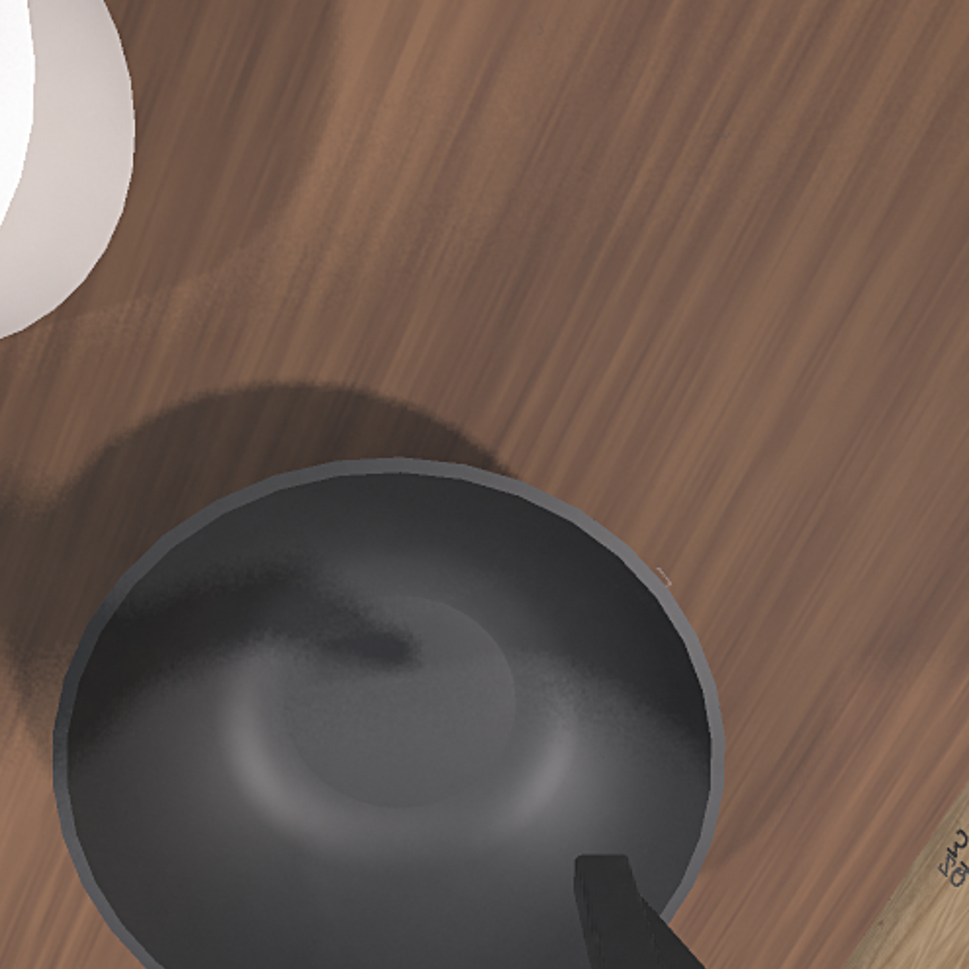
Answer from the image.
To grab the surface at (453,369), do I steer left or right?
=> Right!
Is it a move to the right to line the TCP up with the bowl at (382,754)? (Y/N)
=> Y
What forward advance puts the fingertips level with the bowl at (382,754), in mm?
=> 67 mm.
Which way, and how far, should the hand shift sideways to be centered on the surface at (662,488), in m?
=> It comes to 0.087 m to the right.
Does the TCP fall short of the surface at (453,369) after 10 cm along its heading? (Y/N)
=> N
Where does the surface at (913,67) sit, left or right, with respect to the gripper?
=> It's right for the surface at (913,67).
